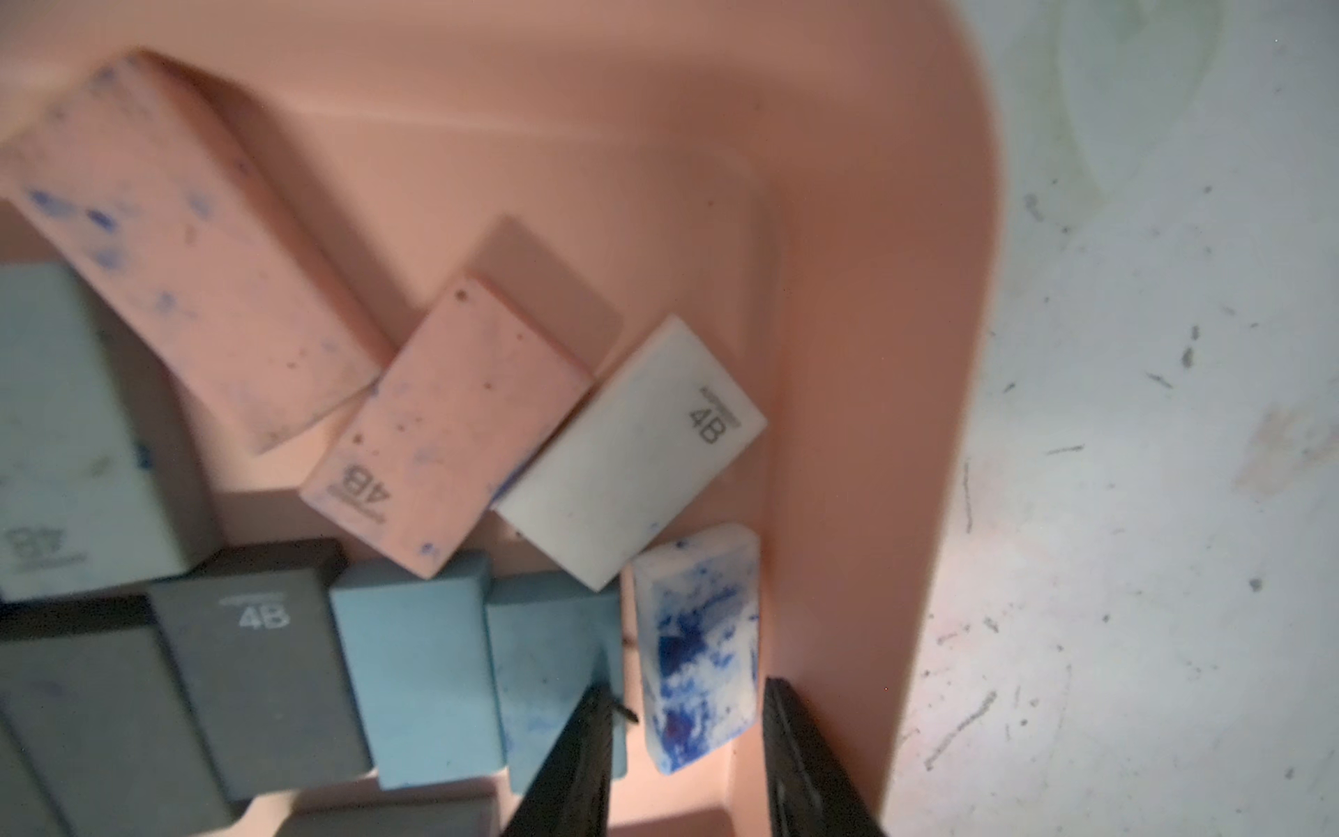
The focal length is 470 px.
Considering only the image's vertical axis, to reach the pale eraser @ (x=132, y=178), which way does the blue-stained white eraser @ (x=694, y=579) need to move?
up
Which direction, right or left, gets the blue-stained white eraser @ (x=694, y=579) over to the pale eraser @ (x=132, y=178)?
left
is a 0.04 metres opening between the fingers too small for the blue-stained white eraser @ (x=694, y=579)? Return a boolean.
False
